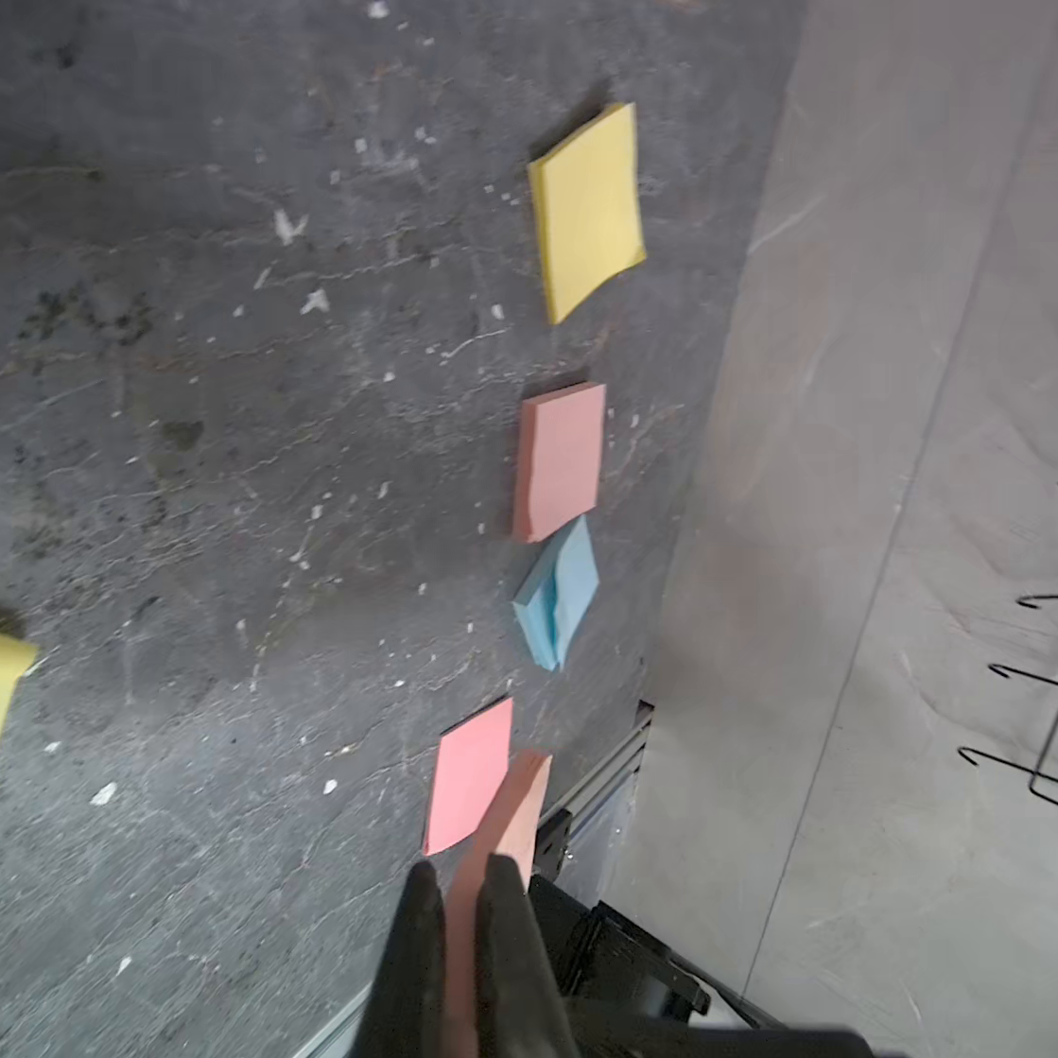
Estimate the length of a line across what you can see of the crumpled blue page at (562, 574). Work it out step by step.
True size ≈ 9.0 cm
Opposite edges: (529, 652), (586, 521)
Apparent size = √((586 − 529)² + (652 − 521)²) = 143 px
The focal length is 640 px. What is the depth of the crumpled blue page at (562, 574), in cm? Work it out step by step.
Distance = focal length × true size / apparent size = 640 × 9.0 / 143 = 40.3 cm
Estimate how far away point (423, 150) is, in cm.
23.7
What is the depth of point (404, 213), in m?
0.238
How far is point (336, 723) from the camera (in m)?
0.286
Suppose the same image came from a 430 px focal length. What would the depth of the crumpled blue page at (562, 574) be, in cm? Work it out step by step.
Distance = focal length × true size / apparent size = 430 × 9.0 / 143 = 27.1 cm
